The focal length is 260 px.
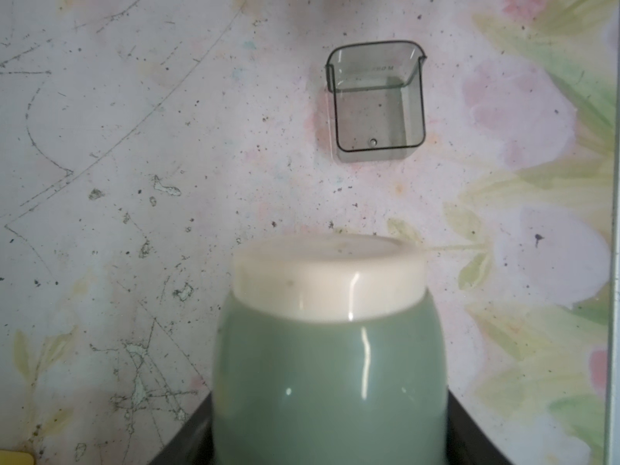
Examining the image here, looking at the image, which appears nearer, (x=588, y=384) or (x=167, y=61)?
(x=588, y=384)

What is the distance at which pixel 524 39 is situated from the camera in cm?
16.1

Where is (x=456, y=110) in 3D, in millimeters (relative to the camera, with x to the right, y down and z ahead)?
(97, -76, 164)

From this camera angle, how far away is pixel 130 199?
0.608 feet

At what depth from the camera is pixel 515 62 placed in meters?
0.161

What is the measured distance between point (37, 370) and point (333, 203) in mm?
218

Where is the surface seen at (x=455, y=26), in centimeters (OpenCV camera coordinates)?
(9.9, -13.1, 16.7)

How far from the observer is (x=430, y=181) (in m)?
0.163

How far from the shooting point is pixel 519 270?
154mm

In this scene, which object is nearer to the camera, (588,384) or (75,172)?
(588,384)

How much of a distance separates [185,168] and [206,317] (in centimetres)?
9.4

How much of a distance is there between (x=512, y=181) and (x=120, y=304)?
0.871 feet

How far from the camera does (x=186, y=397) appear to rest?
0.174 metres

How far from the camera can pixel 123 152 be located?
18.8cm

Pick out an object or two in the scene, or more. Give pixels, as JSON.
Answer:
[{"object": "clear grey tray", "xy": [377, 101]}]

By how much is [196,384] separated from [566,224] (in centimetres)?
25.2

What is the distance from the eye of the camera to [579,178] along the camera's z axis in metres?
0.153
